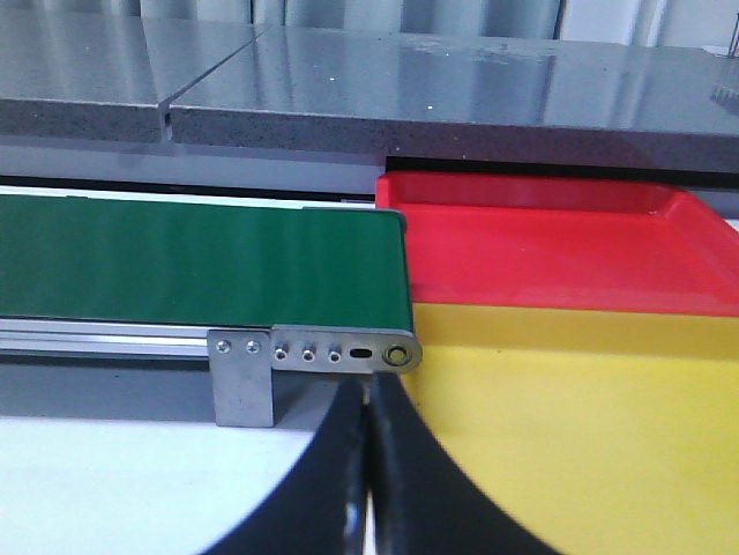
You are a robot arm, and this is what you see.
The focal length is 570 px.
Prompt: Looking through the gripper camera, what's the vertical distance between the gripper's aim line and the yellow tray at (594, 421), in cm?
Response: 13.8 down

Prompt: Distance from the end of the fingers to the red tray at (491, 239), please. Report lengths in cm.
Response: 44.8

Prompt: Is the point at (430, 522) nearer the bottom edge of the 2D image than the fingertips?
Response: yes

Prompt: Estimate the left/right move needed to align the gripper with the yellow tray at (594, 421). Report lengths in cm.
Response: 13.2 right

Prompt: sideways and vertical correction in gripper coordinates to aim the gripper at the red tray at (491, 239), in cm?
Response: 11.4 right, 9.9 down

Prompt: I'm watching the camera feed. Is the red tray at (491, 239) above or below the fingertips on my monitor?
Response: above

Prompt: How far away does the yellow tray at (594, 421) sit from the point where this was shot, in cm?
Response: 34.3

